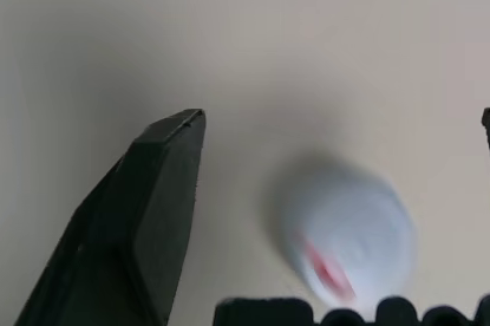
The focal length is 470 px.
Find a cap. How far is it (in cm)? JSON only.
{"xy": [352, 236], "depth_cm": 19.9}
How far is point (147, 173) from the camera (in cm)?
9.1
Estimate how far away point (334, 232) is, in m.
0.20
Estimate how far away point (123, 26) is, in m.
0.22
